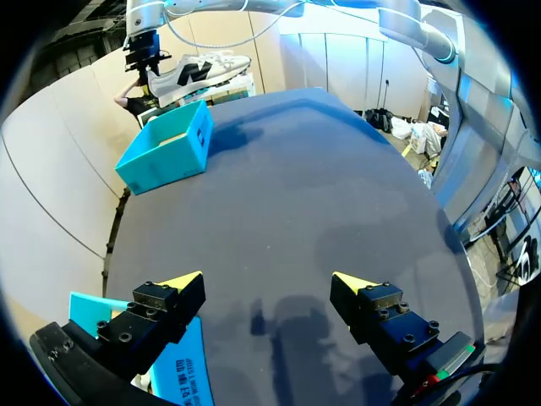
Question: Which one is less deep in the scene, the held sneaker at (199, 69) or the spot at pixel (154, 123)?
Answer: The held sneaker at (199, 69).

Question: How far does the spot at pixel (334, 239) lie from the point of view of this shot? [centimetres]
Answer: 33.5 centimeters.

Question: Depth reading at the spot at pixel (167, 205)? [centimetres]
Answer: 46.1 centimeters.

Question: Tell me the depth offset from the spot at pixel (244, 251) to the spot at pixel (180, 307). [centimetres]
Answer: -27.8 centimeters.

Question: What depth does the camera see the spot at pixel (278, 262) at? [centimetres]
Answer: 32.5 centimeters.

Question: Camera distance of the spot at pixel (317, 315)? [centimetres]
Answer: 25.4 centimeters.

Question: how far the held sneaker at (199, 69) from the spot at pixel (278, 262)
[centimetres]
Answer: 49.7 centimeters.

